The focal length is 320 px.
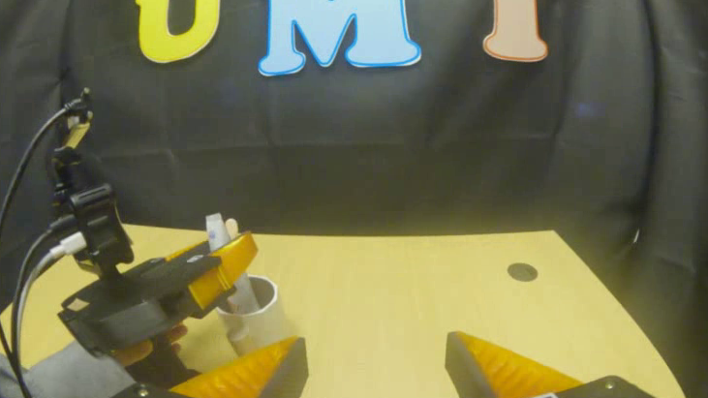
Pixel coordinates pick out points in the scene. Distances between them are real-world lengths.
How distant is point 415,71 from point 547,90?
28.3 centimetres

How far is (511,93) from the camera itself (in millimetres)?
539

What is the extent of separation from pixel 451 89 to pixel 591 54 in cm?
34.8

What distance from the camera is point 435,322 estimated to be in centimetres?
38.9

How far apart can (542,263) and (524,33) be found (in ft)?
1.689

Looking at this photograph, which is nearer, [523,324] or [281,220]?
[523,324]

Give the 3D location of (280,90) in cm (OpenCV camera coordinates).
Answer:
(-16.3, -26.7, 63.2)

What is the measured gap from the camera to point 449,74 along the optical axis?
0.550 metres

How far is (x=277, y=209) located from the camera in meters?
0.749

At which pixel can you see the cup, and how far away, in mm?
(264, 311), 302 mm

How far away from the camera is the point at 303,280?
1.656 ft

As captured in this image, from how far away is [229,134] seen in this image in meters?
0.693

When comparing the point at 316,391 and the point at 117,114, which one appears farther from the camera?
the point at 117,114

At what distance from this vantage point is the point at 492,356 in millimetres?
108

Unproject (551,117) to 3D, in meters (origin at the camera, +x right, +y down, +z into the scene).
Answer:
(0.410, -0.193, 0.538)

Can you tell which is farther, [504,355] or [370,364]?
[370,364]

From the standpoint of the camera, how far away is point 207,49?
2.029 feet

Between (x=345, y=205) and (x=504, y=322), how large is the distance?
0.450 m
